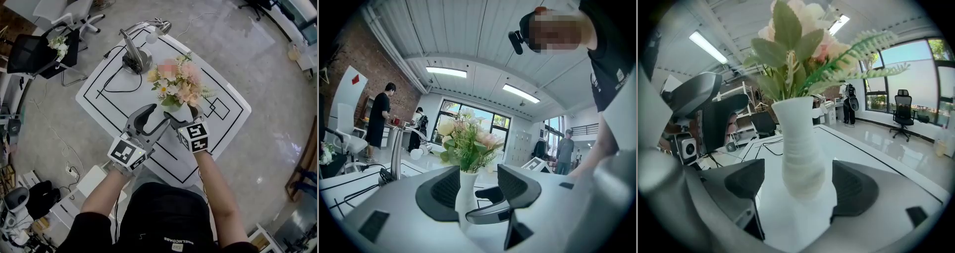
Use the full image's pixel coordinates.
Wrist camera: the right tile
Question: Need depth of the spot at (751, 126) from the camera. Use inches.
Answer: 92.1 in

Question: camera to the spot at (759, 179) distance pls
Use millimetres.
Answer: 72 mm

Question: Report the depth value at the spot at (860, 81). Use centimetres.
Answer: 213.6 cm

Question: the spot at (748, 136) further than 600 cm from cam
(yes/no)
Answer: no

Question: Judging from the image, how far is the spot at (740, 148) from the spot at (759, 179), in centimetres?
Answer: 306.9 cm

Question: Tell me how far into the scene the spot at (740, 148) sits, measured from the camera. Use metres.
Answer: 2.250 m

